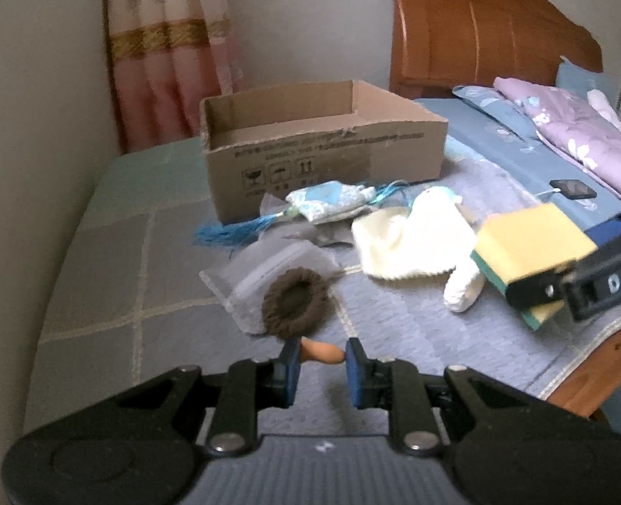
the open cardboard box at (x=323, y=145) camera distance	29.0 cm
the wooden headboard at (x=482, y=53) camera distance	106.2 cm
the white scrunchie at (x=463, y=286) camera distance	20.3 cm
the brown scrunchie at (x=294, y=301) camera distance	21.6 cm
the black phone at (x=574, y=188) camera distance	61.3 cm
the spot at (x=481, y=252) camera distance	17.8 cm
